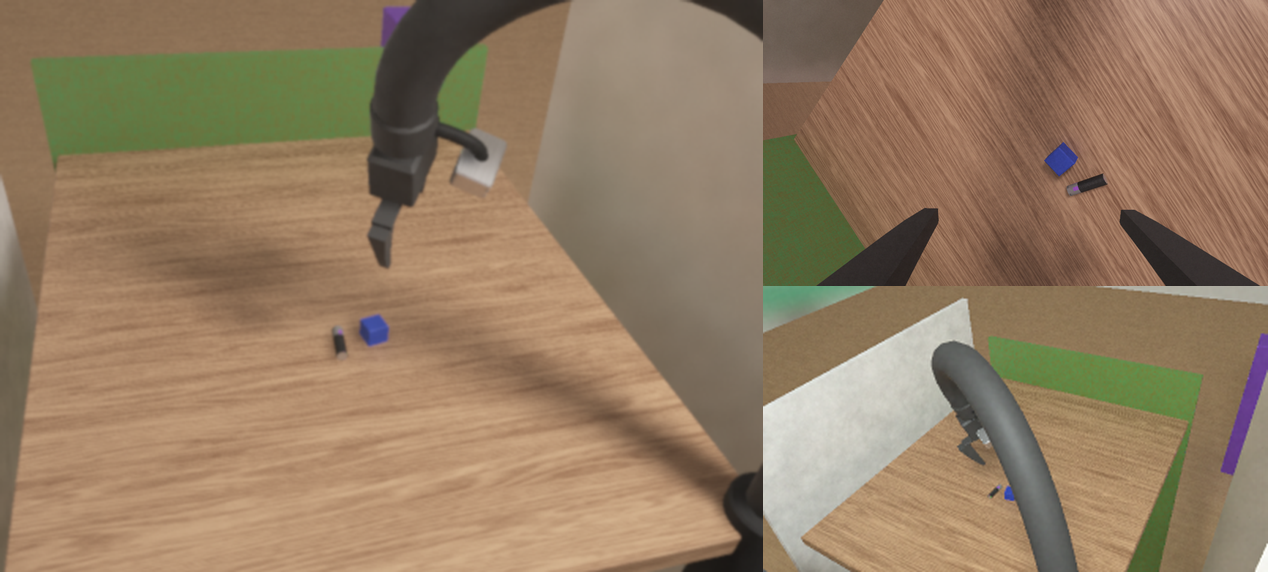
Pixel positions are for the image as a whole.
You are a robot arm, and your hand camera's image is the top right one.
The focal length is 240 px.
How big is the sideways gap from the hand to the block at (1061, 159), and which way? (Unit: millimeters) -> 50 millimeters to the right, approximately.
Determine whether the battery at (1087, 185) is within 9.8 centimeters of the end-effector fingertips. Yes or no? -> No.
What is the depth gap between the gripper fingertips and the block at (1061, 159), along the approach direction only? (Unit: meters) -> Close to 0.157 meters.
